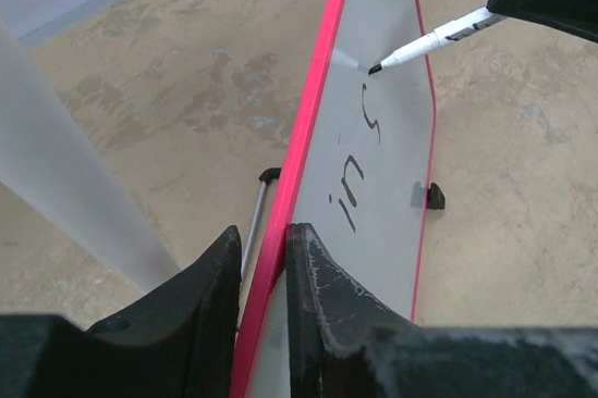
**Question:** The marker located at (483, 17), left or right of the fingertips, and how much?
**Answer:** right by 3.6 in

**Question:** how far ahead along the gripper direction is the marker located at (483, 17)
**Answer:** 4.1 in

